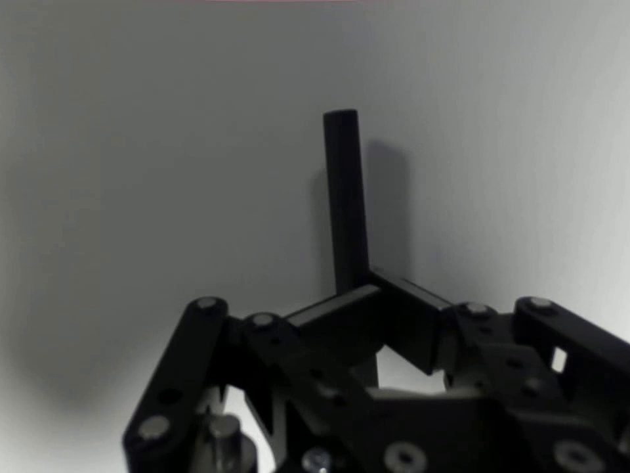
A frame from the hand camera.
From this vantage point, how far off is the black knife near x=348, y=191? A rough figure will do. The depth is 6 inches.
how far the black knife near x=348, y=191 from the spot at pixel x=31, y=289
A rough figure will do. It's about 5 inches.
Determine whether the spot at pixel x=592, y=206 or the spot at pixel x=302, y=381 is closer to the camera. The spot at pixel x=302, y=381, I think.
